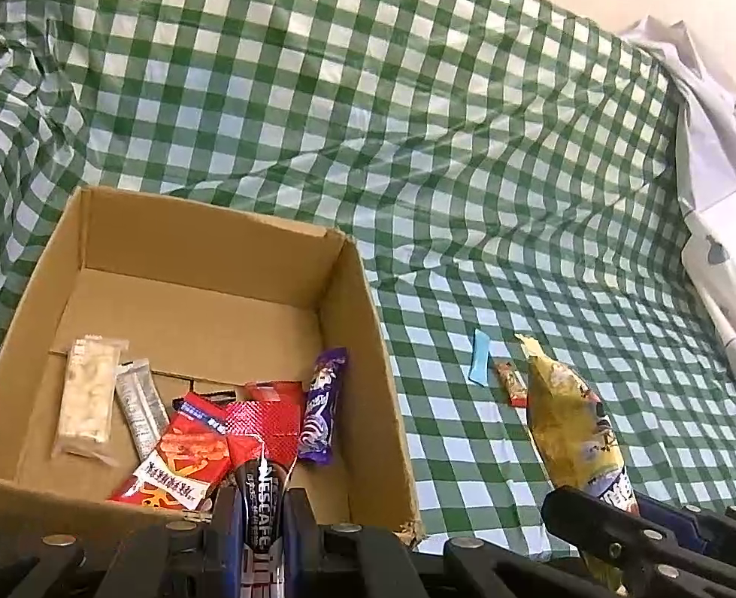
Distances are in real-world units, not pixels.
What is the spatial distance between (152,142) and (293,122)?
0.207m

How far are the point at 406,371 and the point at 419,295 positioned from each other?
0.519 feet

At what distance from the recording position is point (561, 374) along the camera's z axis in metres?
0.217

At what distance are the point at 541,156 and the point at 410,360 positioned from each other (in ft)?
1.635

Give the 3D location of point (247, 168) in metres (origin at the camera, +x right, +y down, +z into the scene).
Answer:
(-0.168, -0.191, 0.779)

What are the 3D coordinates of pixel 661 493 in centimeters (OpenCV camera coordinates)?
(39.2, 23.2, 62.4)

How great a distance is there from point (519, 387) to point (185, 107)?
592 millimetres

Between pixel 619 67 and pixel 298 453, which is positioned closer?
pixel 298 453

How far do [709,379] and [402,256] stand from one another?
64.6cm

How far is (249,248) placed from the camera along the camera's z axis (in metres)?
0.570

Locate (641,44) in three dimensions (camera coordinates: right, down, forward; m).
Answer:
(0.590, -0.537, 0.982)

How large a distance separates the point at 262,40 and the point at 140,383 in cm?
53.9

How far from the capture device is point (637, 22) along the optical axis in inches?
40.52

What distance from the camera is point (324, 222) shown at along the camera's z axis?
0.801 metres

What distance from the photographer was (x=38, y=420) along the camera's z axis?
38.5cm

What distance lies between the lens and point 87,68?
667 mm

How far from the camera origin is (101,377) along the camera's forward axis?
0.415 metres

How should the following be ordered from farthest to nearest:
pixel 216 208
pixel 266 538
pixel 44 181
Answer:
pixel 44 181 → pixel 216 208 → pixel 266 538

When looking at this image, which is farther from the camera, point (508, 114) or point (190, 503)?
point (508, 114)

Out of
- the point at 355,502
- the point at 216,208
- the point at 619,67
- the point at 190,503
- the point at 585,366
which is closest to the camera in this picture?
the point at 190,503

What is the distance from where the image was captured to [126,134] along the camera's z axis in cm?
72.7

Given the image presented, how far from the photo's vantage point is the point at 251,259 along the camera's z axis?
0.579 meters

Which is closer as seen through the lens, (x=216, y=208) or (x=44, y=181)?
(x=216, y=208)
